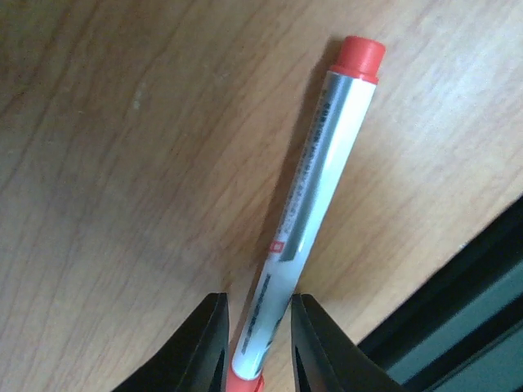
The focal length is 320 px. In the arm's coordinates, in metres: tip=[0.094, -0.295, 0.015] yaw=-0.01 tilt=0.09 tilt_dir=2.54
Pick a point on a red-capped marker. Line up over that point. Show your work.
Red-capped marker: at (351, 81)
Where the gripper would land: (260, 312)
Error right in the image ≈ 0.019 m
Error up in the image ≈ 0.065 m
Image right, in the arm's axes = (cos(yaw), sin(yaw)) = (cos(-0.01), sin(-0.01)) = (1.000, -0.010)
Image up, in the arm's axes = (-sin(yaw), cos(yaw)) = (0.010, 1.000)
Move = error right * image right + error up * image up = 0.019 * (1.000, -0.010) + 0.065 * (0.010, 1.000) = (0.020, 0.065) m
Goal = tip + move = (0.094, -0.295) + (0.020, 0.065) = (0.114, -0.230) m
Distance to move = sqrt(0.020^2 + 0.065^2) = 0.068 m
Lined up already (within 0.02 m)? 0.068 >= 0.02, so no
